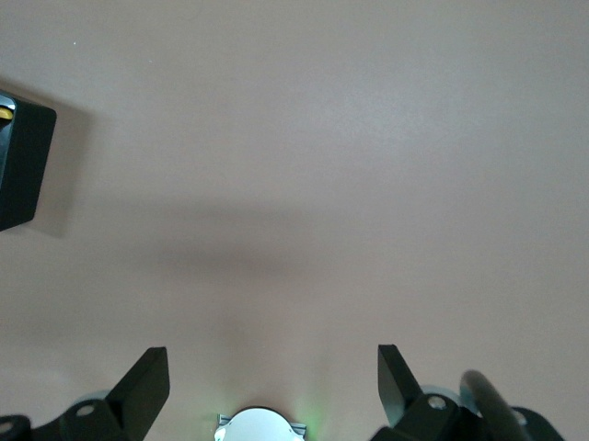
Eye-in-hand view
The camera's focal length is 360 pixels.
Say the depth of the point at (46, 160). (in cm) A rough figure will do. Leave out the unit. 67
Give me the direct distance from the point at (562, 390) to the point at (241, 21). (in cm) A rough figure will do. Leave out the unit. 91
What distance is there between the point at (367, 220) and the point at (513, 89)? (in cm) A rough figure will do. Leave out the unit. 33
